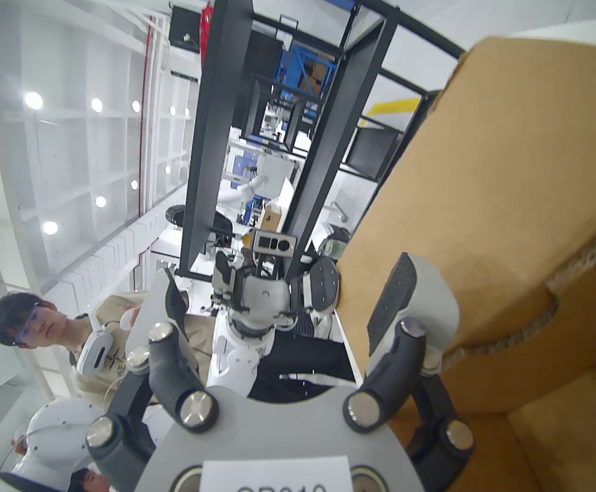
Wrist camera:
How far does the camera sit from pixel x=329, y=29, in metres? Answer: 2.962 metres
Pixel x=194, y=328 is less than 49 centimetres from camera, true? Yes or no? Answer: no
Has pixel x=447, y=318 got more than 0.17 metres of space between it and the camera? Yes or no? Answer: no
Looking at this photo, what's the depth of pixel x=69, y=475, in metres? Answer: 0.343 metres
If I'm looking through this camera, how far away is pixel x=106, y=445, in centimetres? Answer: 5.9 centimetres
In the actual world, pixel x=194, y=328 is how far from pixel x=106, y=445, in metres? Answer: 0.896 metres
